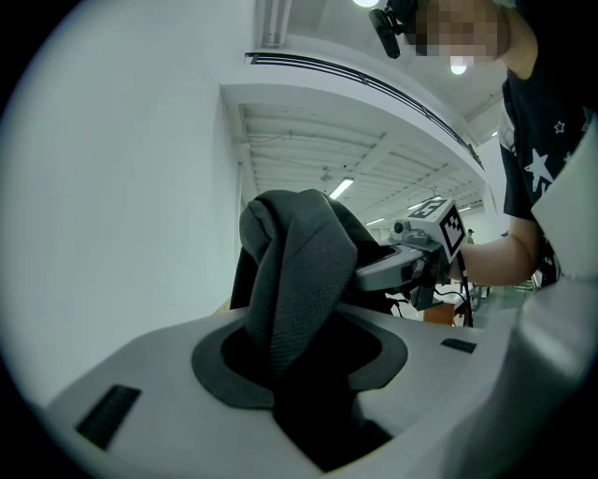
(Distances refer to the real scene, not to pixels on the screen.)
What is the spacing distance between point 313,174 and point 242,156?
144.3 centimetres

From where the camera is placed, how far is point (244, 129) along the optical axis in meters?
1.368

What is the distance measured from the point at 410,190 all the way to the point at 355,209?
212.7cm

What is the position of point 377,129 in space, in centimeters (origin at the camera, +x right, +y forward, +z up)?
(105.7, 150.1, 149.5)

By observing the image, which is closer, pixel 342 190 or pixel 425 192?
pixel 342 190

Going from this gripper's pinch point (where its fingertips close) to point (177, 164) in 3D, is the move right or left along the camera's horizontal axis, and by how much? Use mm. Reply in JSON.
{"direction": "left", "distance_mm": 568}

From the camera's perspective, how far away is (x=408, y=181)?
2890mm

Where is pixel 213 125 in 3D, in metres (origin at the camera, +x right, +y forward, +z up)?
(-0.653, 0.787, 0.847)

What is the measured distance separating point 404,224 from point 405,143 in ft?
8.434

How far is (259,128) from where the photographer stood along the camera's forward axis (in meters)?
1.506

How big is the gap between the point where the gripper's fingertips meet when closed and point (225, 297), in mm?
1317

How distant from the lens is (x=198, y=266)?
2.287ft

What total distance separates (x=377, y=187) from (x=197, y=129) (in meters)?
3.791

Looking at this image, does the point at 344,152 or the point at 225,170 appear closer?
the point at 225,170

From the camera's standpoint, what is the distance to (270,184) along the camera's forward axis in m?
3.021

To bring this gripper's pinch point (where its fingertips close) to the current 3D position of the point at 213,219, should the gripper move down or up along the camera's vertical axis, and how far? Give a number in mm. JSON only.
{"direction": "up", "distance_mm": 202}

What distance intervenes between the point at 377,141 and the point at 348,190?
1750 mm

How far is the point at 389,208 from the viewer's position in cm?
461.3

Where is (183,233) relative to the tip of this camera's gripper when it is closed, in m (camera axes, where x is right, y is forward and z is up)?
(-0.571, 0.454, 0.078)

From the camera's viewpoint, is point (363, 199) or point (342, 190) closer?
point (342, 190)

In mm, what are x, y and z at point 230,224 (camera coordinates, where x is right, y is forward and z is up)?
(-794, 1489, 154)

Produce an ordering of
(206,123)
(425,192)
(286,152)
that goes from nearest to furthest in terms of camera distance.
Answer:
(206,123)
(286,152)
(425,192)

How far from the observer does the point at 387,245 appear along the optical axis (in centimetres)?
20.2

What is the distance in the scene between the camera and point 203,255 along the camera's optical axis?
77.4 centimetres

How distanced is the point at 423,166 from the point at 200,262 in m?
3.843

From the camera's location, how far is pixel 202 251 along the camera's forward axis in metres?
0.764

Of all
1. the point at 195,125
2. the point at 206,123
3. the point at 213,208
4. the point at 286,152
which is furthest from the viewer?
the point at 286,152
